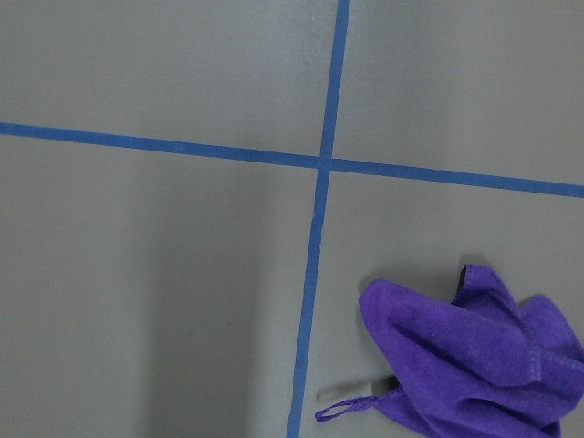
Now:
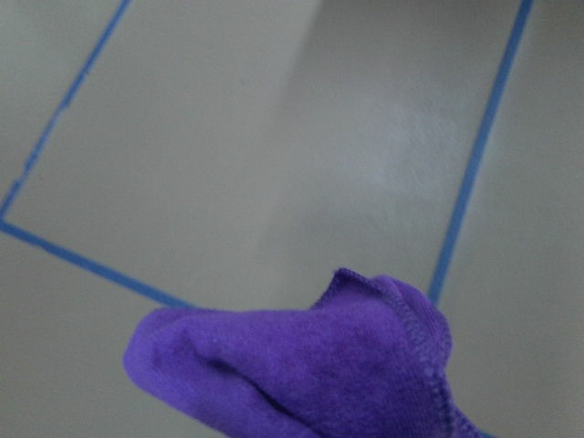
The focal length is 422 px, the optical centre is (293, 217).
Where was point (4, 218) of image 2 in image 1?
out of view
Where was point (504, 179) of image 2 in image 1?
out of view
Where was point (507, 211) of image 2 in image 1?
out of view
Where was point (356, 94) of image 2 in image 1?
out of view
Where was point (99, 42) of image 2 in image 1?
out of view
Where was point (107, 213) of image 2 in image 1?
[4, 87]
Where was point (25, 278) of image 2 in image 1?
out of view
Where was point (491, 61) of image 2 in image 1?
out of view
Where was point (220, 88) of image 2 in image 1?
out of view
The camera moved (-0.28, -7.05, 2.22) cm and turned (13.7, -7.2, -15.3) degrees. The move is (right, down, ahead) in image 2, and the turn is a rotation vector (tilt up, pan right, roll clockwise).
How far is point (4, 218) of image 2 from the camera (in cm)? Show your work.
In image 1: out of view, so can't triangulate
Estimated depth: about 39.0 cm
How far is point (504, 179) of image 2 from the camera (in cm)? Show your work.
In image 1: out of view, so can't triangulate
Estimated depth: about 34.9 cm
